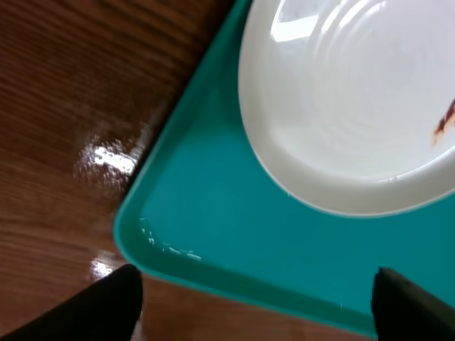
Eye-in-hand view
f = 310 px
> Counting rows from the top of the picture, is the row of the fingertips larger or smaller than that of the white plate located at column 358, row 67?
larger
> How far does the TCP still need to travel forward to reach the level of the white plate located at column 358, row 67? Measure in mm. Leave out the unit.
113
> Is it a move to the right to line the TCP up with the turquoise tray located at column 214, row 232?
no
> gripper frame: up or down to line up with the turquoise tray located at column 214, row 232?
down
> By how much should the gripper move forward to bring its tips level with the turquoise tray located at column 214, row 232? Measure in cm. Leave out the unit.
11.7
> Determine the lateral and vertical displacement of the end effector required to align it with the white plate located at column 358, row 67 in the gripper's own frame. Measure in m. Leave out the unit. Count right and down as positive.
[+0.058, -0.049]
